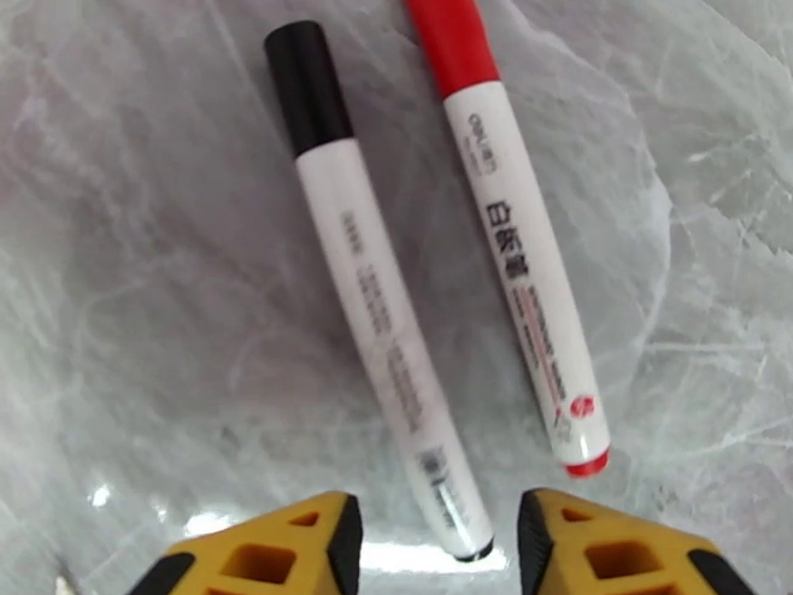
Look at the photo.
Question: Scanning the image column by column from left to right, which do you reach first, the red cap at (x=446, y=16) or the black cap at (x=307, y=83)? Format: JSON
Answer: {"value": "the black cap"}

Question: Viewed from the camera, which direction does the black cap at (x=307, y=83) move if it trades places with the red cap at (x=446, y=16): right or left? Format: JSON
Answer: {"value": "right"}

Question: If the gripper were lined up over the red-capped pen at (x=523, y=258) but meant to reach the black-capped pen at (x=379, y=329), which way should it shift in the image, right or left? Format: JSON
Answer: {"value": "left"}

